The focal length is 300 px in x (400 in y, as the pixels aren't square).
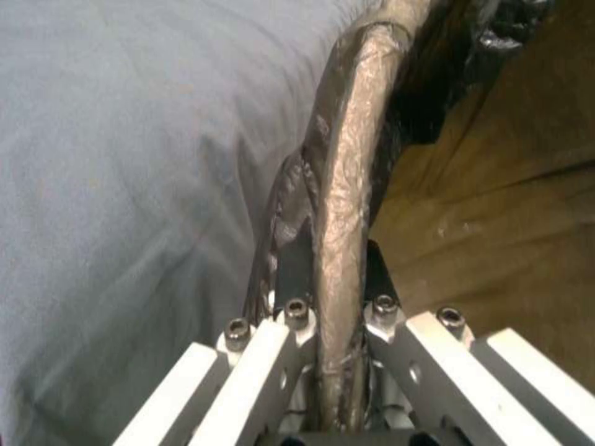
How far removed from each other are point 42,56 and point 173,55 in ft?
0.23

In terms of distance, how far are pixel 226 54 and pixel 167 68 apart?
42mm

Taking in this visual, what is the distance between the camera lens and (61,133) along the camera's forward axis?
0.457ft

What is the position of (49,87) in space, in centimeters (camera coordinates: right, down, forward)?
(-12.8, -5.4, 15.7)

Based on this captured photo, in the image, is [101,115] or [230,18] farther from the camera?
[230,18]

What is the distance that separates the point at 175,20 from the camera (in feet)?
0.75

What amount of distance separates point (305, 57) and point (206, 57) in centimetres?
7.7

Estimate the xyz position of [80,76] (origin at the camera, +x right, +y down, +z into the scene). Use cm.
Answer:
(-12.0, -6.3, 16.7)

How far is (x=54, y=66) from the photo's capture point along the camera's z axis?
0.17m

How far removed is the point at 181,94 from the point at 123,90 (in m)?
0.03

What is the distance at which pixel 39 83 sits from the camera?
0.16 metres

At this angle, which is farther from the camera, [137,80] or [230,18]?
[230,18]

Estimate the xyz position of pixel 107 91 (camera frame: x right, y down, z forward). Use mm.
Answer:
(-102, -55, 163)

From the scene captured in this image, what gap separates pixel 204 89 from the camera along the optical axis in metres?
0.18

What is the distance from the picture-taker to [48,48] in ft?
0.58

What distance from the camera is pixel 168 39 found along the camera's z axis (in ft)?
0.68

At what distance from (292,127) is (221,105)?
4.7 cm

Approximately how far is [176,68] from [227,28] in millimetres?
66

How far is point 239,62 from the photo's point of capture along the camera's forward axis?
208mm

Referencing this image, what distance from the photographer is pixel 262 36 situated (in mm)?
239
